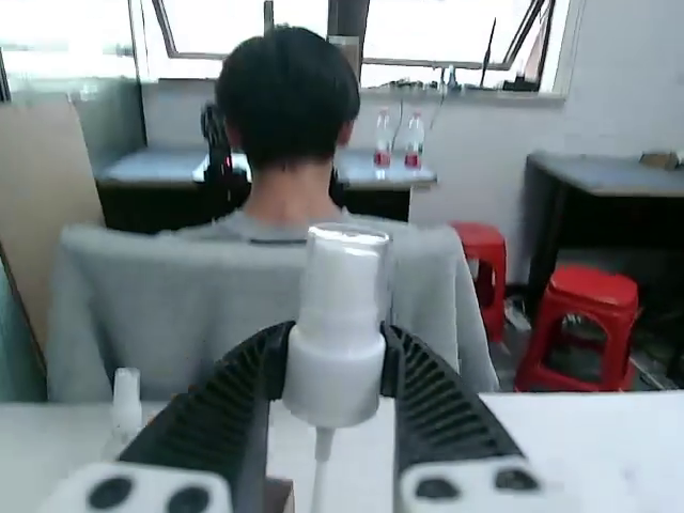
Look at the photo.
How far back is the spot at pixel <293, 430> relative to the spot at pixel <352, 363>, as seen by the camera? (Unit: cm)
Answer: 42 cm
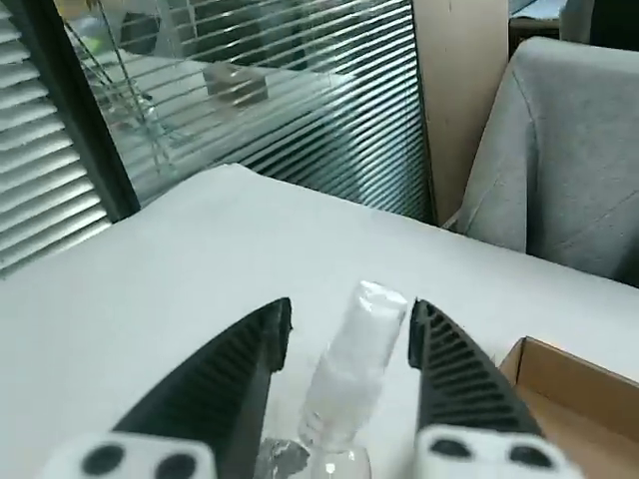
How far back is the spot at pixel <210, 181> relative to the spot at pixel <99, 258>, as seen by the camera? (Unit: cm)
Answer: 13 cm
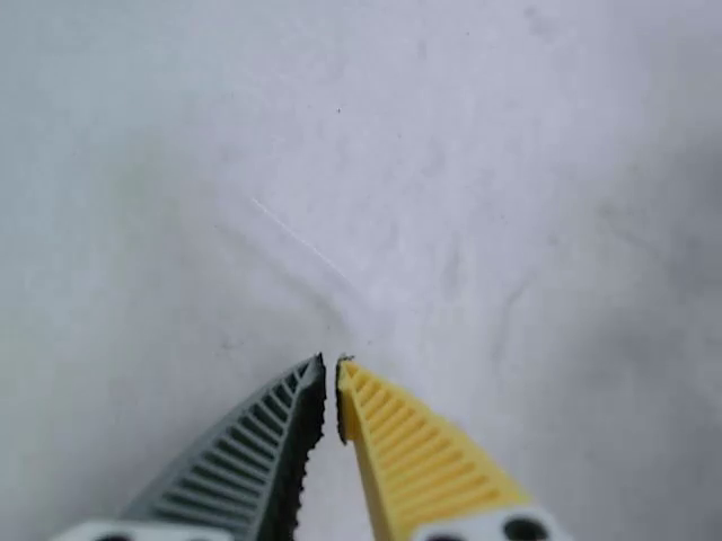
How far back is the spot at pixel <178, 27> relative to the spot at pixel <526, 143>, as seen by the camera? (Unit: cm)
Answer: 3 cm
